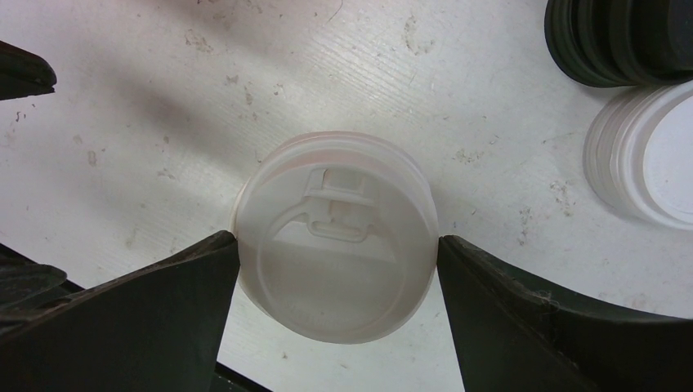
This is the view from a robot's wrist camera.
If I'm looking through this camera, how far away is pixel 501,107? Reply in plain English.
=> The z-distance from the camera to pixel 501,107 is 243 mm.
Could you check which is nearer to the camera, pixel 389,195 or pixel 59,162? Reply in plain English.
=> Weighing pixel 389,195 against pixel 59,162 for camera distance, the nearer is pixel 389,195.
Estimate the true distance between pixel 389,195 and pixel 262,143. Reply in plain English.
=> Measured point to point, pixel 389,195 and pixel 262,143 are 159 mm apart.
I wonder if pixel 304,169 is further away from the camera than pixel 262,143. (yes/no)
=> no
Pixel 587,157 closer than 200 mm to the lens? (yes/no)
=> no
